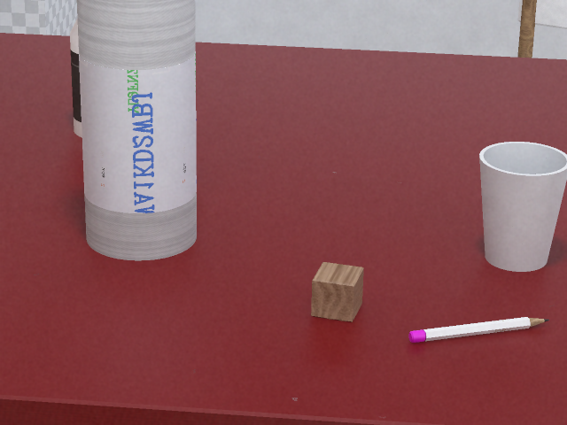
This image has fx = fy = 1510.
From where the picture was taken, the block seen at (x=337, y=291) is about 107 centimetres away.
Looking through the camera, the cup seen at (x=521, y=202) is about 113 centimetres away.
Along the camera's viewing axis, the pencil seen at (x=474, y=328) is 106 centimetres out.
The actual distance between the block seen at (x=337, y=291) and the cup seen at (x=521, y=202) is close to 16 centimetres.
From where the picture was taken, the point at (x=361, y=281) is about 109 centimetres away.
